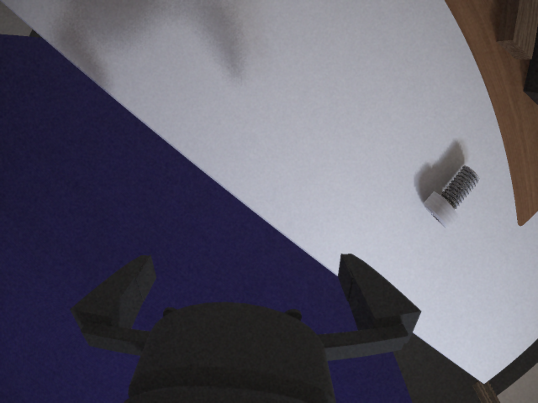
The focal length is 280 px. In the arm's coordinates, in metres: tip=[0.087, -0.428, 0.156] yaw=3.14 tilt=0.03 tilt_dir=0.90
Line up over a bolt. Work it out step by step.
Bolt: pixel (451, 197)
Where the gripper would land: (253, 193)
Error right in the image ≈ 0.160 m
Error up in the image ≈ 0.004 m
Image right, in the arm's axes = (cos(yaw), sin(yaw)) = (cos(3.14), sin(3.14)) = (-1.000, 0.002)
Image up, in the arm's axes = (-sin(yaw), cos(yaw)) = (-0.002, -1.000)
Move = error right × image right + error up × image up = 0.160 × (-1.000, 0.002) + 0.004 × (-0.002, -1.000) = (-0.160, -0.004) m
New position = tip + move = (0.087, -0.428) + (-0.160, -0.004) = (-0.073, -0.432) m
Length of the move = √((-0.160)² + (-0.004)²) = 0.160 m
Lined up already (within 0.02 m)? 0.160 ≥ 0.02, so no
